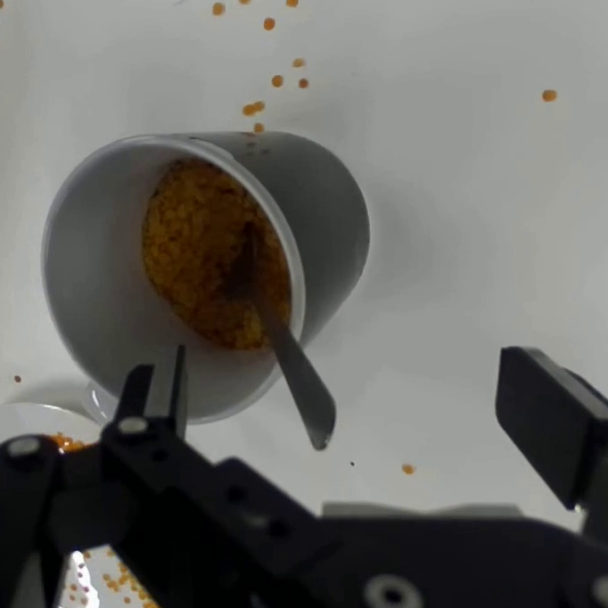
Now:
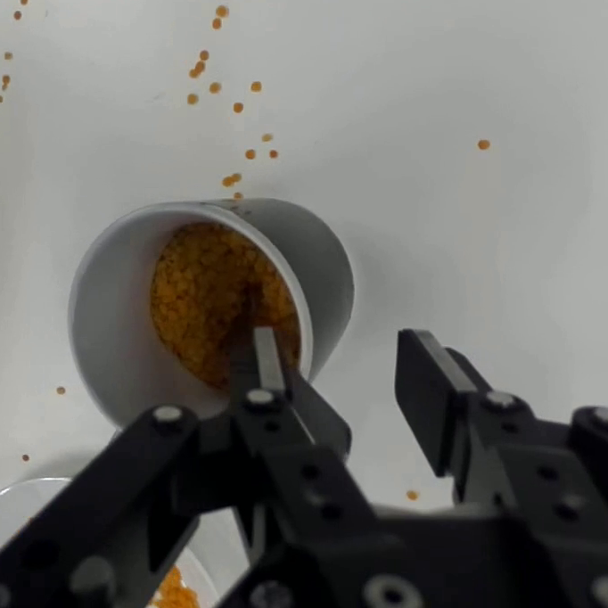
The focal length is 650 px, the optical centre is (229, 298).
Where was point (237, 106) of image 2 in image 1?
[268, 22]
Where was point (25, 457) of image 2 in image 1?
[17, 378]
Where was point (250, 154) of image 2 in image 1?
[276, 81]
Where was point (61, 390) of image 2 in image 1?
hidden
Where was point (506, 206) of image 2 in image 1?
[562, 169]
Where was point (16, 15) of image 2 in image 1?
out of view
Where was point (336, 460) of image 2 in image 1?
on the gripper
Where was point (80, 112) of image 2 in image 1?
[92, 14]
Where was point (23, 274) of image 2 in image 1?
[23, 190]
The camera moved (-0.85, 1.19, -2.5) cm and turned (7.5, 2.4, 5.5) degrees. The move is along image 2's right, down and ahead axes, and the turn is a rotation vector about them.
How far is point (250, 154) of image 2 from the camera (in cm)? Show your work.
Same point in image 1: (276, 81)
Lens distortion: small
Corrected for the turn = (276, 81) rotated by (-7.5, -2.4, -5.5) degrees = (231, 170)
Shift in x = 231 - 250 = -19 px
Pixels from centre = 231 - 229 = 2 px
Depth = (focal length × move right - pixels from centre × move ahead) / shift = (650 × (-0.85) - 2 × (-2.5)) / (-19) = (-552.5 - (-5)) / (-19) = -547.5 / (-19) = 28.8 cm
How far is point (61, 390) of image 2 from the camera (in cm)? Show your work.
Same point in image 1: hidden, so can't triangulate
Depth ≈ 34.7 cm
